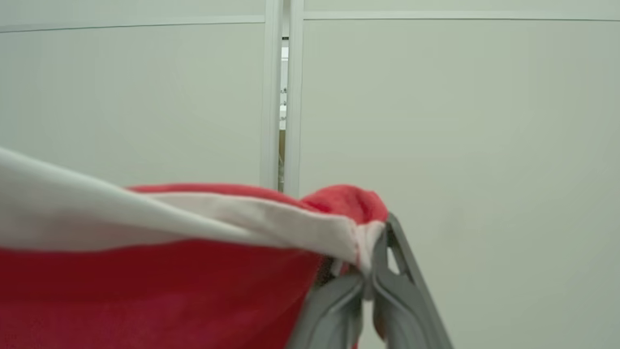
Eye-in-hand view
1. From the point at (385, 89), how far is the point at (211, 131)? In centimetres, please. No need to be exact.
39
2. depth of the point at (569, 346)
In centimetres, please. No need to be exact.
72
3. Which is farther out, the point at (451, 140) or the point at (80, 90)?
point at (80, 90)
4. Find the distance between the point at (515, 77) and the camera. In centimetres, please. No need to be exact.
83
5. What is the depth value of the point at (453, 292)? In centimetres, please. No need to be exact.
77
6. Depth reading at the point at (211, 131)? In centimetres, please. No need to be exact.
91
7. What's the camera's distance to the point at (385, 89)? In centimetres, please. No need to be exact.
87
